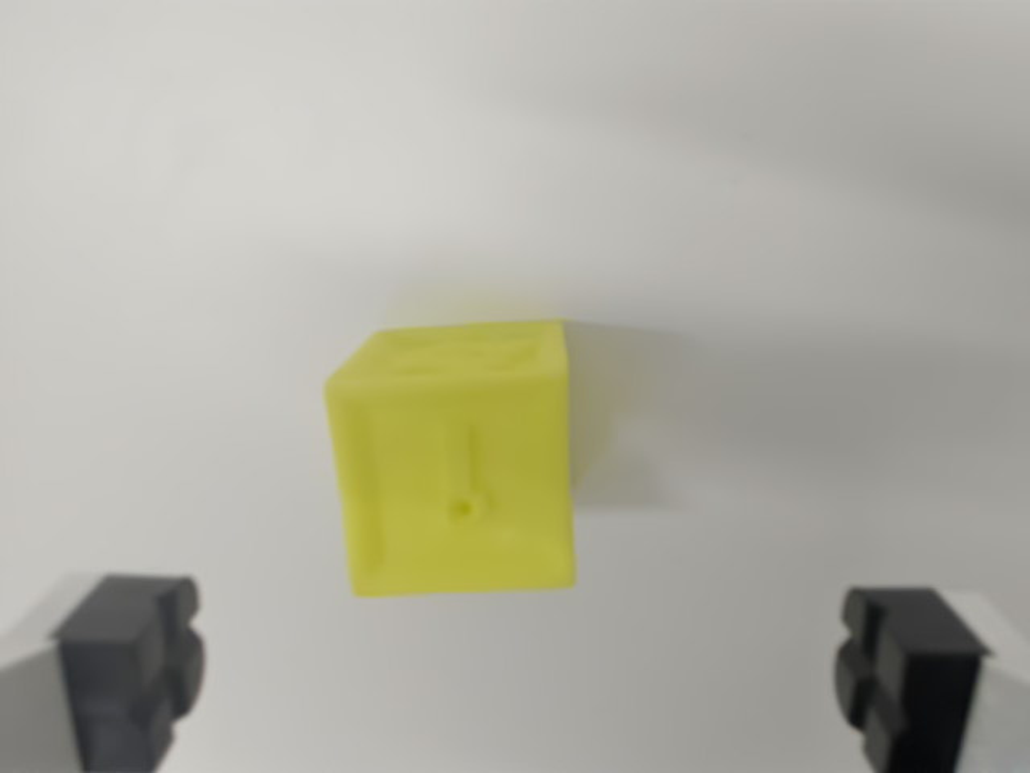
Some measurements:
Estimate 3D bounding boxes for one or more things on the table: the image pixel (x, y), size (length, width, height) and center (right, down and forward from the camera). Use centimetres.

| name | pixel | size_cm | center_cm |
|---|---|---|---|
| yellow cube | [451, 443] | [5.5, 5.3, 5.0] | [-1.3, 1.5, 21.1] |

